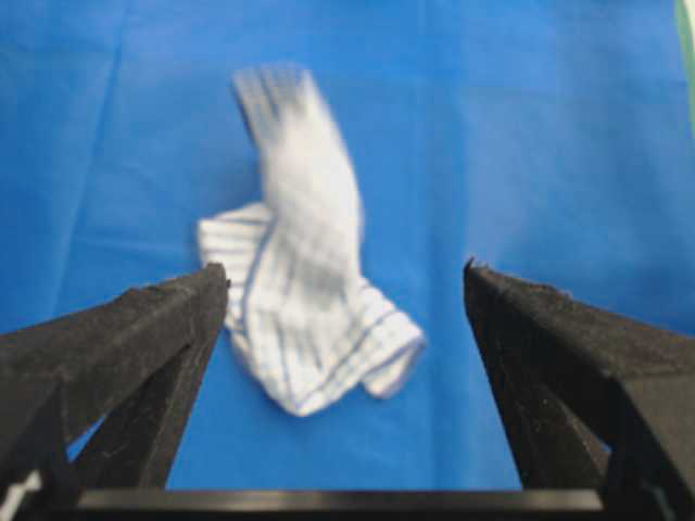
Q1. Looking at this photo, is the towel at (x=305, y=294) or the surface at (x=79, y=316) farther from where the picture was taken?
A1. The towel at (x=305, y=294) is the farther one.

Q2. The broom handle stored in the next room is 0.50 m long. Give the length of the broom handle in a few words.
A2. 0.50 m

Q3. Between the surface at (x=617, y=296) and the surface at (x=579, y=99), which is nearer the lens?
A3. The surface at (x=617, y=296), by the look of it.

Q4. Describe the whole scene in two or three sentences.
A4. A white cloth with thin dark stripes lies bunched up on a creased blue surface. Two dark gripper fingers reach in from the lower left and lower right, and a strip of green shows at the upper right edge.

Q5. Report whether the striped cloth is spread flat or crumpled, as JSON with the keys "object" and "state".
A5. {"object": "striped cloth", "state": "crumpled"}

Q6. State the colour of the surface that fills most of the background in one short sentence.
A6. The surface is blue.

